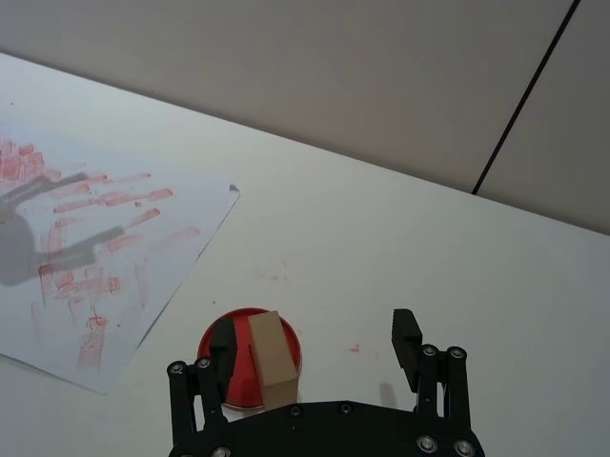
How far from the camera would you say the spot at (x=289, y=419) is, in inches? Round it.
4 in

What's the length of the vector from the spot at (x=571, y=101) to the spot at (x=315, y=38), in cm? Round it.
24 cm

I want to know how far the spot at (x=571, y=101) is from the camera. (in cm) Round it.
33 cm

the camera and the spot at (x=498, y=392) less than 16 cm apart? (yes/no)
No

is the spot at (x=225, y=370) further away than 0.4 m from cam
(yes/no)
No

